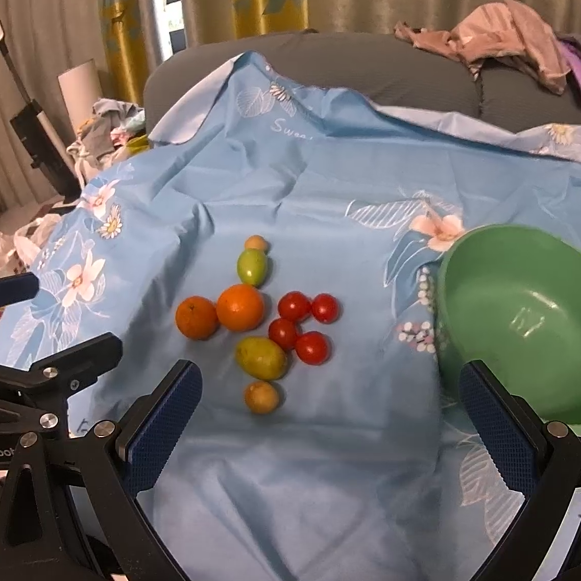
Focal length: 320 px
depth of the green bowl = 0.288 metres.
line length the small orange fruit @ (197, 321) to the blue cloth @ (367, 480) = 0.197 metres.
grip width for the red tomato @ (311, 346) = 0.028 metres.
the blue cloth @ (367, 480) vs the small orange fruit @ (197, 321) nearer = The blue cloth.
